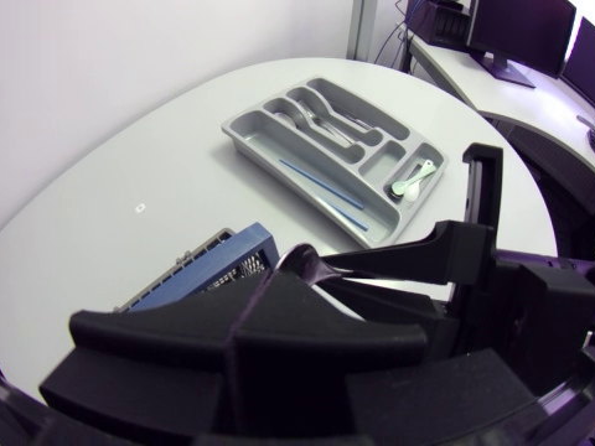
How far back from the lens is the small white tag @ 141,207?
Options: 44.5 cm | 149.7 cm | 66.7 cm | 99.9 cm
44.5 cm
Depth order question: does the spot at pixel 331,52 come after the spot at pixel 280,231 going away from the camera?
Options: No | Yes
Yes
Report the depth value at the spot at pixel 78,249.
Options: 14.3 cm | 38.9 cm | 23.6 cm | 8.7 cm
38.9 cm
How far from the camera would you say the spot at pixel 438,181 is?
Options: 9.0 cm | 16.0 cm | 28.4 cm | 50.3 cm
50.3 cm
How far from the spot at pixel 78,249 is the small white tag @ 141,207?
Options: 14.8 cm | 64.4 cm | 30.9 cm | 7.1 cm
14.8 cm
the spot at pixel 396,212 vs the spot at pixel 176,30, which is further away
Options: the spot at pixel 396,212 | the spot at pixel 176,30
the spot at pixel 176,30
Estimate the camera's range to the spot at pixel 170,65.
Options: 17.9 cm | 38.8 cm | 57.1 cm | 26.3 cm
57.1 cm
